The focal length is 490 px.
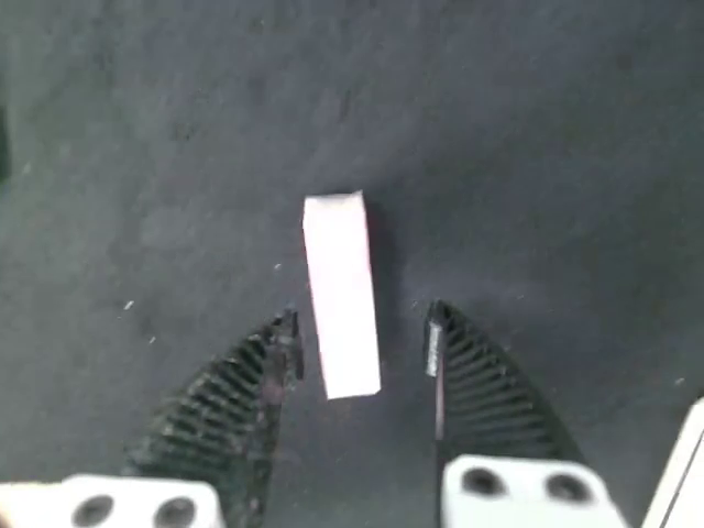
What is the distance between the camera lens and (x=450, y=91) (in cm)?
13.5

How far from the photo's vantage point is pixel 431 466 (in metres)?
0.183

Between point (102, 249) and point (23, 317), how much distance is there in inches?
1.47

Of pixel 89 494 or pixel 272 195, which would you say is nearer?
pixel 89 494

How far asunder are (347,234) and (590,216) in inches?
2.92

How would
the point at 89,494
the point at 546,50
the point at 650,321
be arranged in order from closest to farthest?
the point at 89,494 → the point at 546,50 → the point at 650,321

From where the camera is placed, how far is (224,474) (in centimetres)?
8.2

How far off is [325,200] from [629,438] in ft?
0.465

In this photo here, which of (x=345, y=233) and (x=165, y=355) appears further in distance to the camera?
(x=165, y=355)

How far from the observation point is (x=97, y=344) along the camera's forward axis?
163 mm

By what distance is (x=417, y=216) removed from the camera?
14.8cm

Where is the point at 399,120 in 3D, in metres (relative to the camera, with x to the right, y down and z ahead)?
(0.010, -0.040, 0.137)

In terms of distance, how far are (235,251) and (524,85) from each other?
95 millimetres

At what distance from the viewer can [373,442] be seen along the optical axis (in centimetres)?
17.9

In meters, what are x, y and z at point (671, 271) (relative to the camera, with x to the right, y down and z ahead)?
(0.097, 0.002, 0.156)

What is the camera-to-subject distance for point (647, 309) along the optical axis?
0.161 metres

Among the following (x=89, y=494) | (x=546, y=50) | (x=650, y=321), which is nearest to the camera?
(x=89, y=494)

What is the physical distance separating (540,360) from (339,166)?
0.307ft

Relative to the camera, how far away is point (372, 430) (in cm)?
17.7

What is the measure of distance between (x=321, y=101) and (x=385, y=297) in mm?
62

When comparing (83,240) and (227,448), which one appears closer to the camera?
(227,448)

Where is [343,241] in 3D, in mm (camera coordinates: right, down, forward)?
(-6, -6, 134)

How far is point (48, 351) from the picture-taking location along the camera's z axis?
16.3 cm
